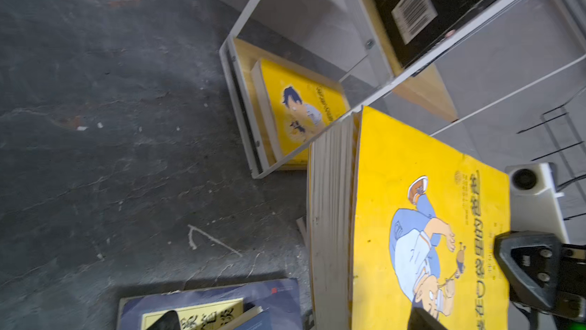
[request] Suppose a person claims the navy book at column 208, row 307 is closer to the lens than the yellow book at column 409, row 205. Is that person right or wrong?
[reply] Wrong
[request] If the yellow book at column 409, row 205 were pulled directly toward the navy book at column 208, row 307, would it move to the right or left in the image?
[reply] Left
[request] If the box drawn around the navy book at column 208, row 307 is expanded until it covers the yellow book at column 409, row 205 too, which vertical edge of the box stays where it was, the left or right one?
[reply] Left
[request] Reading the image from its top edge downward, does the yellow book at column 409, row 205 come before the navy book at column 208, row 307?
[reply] Yes
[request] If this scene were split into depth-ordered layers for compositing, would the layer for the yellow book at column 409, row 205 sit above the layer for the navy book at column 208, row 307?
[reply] Yes
